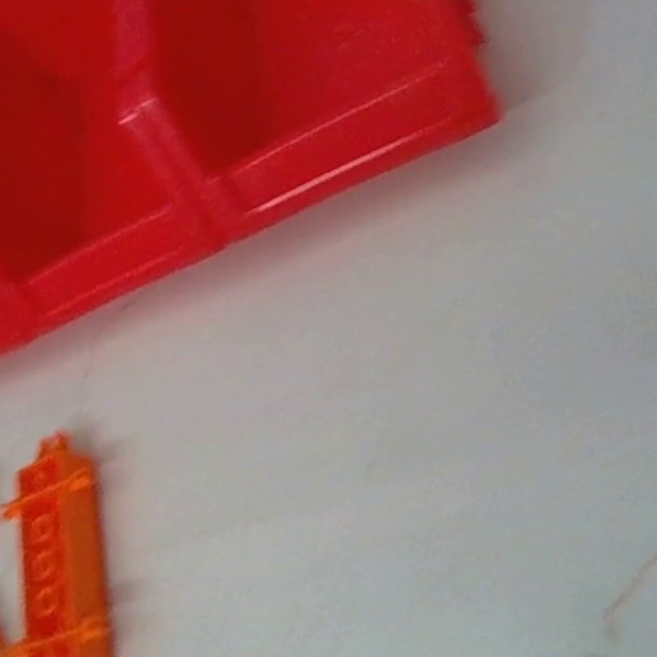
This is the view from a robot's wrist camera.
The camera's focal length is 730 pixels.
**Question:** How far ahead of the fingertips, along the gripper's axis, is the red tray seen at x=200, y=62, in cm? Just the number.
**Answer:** 26.4

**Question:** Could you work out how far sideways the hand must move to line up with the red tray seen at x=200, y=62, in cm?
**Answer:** left 4.4

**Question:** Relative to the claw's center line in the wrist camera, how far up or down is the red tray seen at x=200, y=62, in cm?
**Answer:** up 3.8

